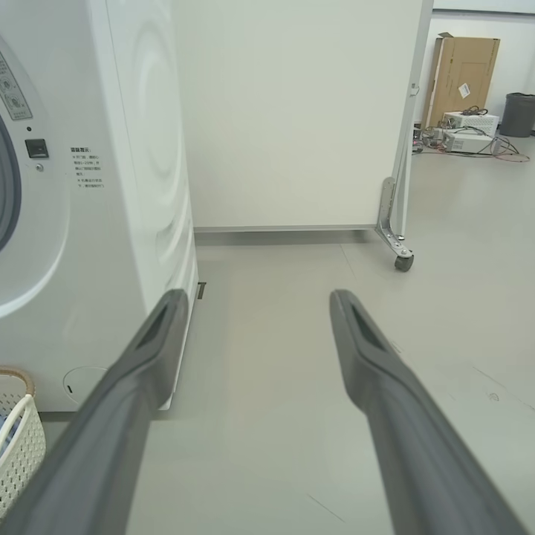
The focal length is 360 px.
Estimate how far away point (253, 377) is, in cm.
72.6
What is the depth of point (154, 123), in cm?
56.4
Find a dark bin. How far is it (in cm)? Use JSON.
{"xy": [525, 113], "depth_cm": 244.5}
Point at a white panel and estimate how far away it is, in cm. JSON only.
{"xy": [289, 111], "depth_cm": 96.6}
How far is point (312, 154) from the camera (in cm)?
102.9
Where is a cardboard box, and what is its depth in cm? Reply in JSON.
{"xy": [467, 70], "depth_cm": 252.2}
